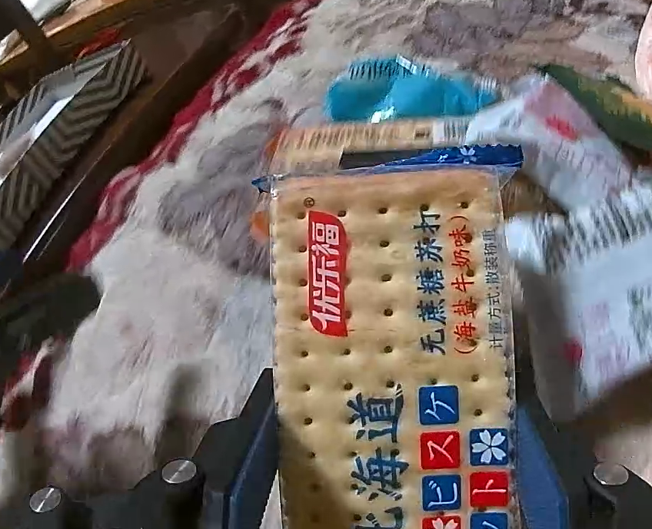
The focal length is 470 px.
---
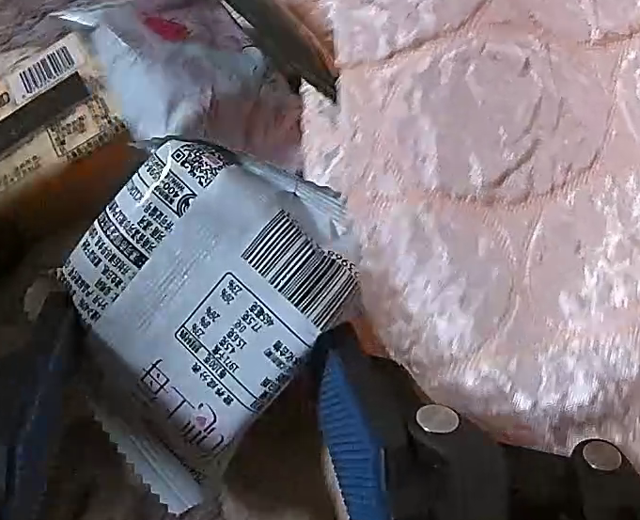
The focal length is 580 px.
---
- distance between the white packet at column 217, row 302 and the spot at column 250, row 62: 0.08 m
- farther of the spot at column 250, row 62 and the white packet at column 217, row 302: the spot at column 250, row 62
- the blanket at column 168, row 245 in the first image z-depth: 0.23 m
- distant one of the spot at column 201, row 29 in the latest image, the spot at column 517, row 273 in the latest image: the spot at column 201, row 29 in the latest image
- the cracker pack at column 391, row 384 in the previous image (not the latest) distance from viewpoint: 0.10 m
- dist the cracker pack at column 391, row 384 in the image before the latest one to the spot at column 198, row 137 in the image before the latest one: 0.24 m
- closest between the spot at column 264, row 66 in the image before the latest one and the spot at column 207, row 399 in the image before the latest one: the spot at column 207, row 399 in the image before the latest one
